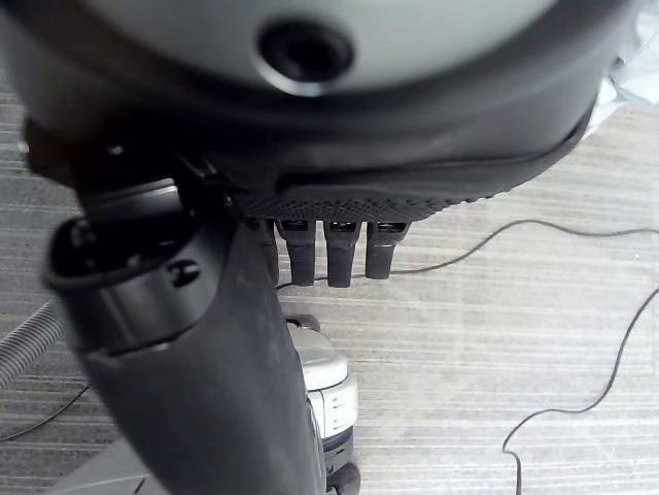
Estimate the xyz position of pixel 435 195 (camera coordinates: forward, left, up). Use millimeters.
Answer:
(73, -25, 15)

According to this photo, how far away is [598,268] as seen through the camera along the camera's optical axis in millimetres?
734

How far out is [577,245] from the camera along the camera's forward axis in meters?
0.73

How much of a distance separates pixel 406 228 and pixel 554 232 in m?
0.78

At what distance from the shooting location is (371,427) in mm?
655

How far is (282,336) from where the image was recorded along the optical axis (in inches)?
2.99

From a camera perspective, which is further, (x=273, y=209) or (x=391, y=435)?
(x=391, y=435)

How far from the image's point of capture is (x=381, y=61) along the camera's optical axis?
5.0cm

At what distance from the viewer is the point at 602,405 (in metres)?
0.73

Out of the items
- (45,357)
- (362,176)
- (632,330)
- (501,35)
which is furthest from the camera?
(632,330)

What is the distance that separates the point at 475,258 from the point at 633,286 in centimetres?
42.4

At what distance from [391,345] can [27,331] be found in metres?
0.59

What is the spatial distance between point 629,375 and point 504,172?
1.01 metres

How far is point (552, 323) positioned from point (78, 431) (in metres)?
1.03

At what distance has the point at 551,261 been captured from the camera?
28.17 inches

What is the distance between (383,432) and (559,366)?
436 millimetres

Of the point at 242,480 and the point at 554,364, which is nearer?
the point at 242,480

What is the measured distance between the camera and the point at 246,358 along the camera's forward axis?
0.06 m

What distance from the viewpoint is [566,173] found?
0.73 m

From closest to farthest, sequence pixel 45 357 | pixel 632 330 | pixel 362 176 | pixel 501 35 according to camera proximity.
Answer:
pixel 501 35 < pixel 362 176 < pixel 45 357 < pixel 632 330

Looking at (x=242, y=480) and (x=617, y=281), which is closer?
(x=242, y=480)

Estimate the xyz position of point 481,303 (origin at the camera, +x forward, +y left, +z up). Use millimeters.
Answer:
(690, -340, -101)

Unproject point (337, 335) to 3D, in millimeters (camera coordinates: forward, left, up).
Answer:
(650, -18, -162)
